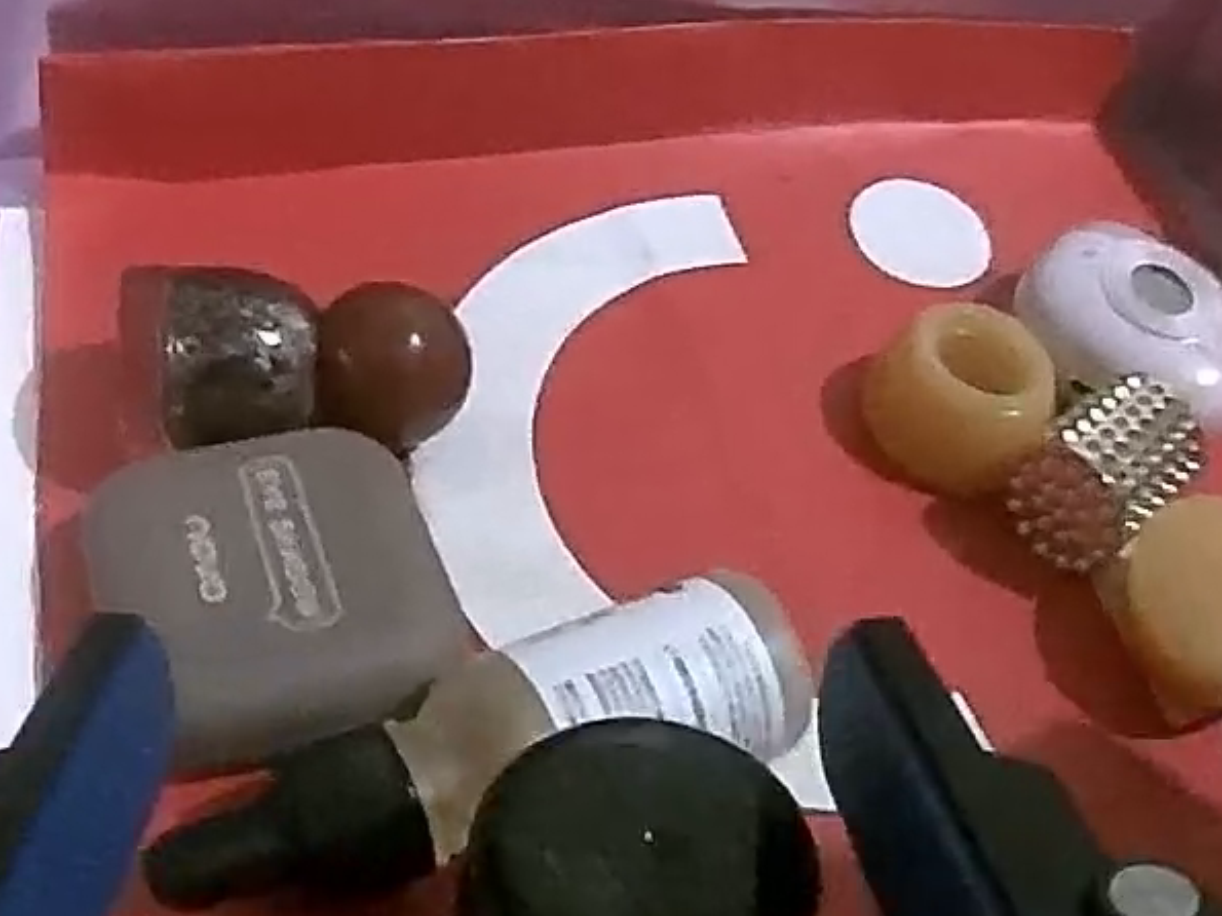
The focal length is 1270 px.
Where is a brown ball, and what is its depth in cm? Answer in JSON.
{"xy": [395, 366], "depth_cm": 19.4}
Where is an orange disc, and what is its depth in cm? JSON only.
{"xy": [1208, 606], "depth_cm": 17.5}
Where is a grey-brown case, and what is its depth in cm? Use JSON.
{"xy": [272, 598], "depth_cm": 16.2}
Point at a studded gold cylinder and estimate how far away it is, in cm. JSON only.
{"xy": [1103, 475], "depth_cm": 18.8}
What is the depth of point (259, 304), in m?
0.191
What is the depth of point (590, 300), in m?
0.237
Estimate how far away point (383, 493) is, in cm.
17.9
